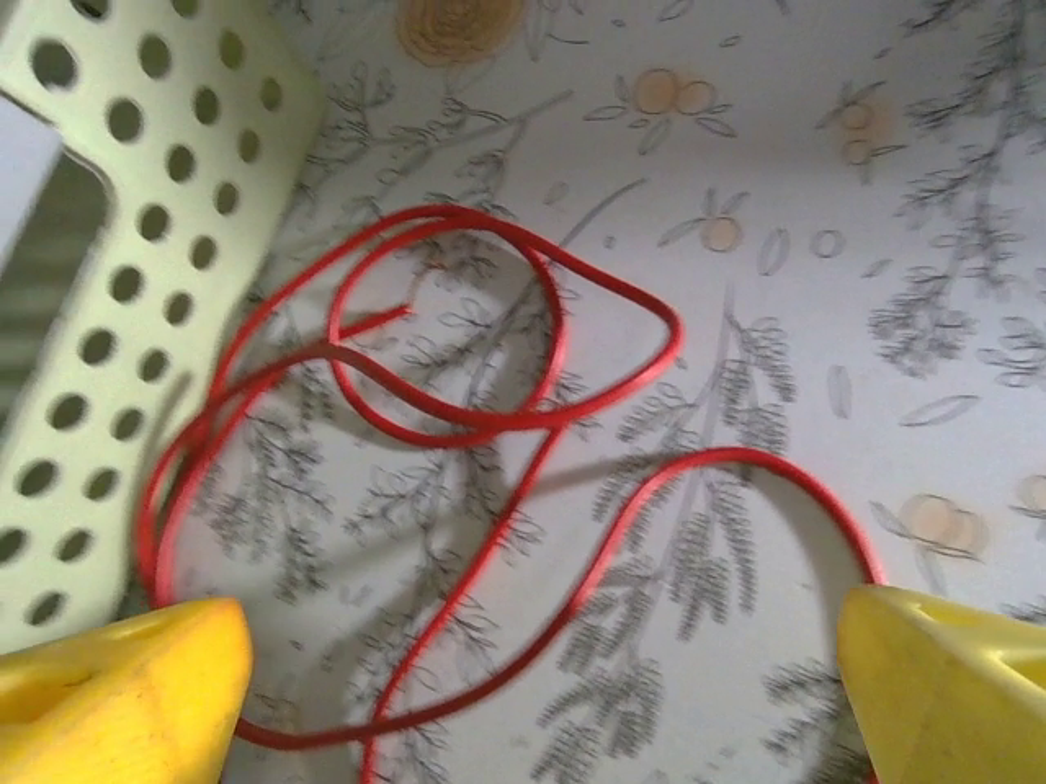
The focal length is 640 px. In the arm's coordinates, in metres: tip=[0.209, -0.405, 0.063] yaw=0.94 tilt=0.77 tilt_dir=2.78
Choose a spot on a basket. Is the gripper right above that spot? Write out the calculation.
Basket: pixel (183, 106)
Going straight down, the gripper lands at: (592, 610)
Error right in the picture ≈ -0.075 m
Error up in the picture ≈ 0.105 m
Picture right, in the arm's axes = (cos(yaw), sin(yaw)) = (cos(0.94), sin(0.94)) = (0.590, 0.808)
Picture up, in the arm's axes = (-sin(yaw), cos(yaw)) = (-0.808, 0.590)
Move = error right · picture right + error up · picture up = -0.075 · (0.590, 0.808) + 0.105 · (-0.808, 0.590) = (-0.129, 0.001) m
Goal = tip + move = (0.209, -0.405) + (-0.129, 0.001) = (0.080, -0.404) m
Distance to move = √((-0.129)² + 0.001²) = 0.129 m
Lined up (within 0.02 m)? 0.129 ≥ 0.02, so no
